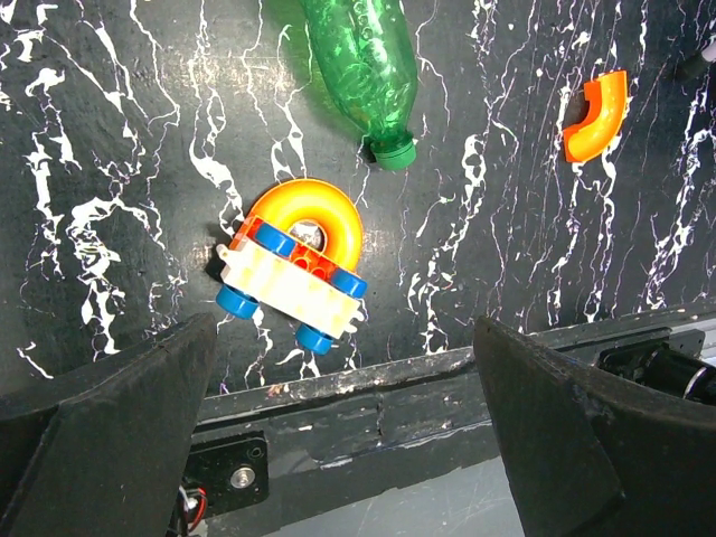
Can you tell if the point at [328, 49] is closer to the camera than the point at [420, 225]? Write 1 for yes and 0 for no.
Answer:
1
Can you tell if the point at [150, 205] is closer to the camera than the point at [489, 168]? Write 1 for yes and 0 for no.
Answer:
1
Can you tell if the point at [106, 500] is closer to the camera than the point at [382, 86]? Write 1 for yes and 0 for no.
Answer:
1
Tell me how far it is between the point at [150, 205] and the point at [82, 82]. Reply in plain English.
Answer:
As the crow flies, the point at [150, 205] to the point at [82, 82] is 0.080 m.
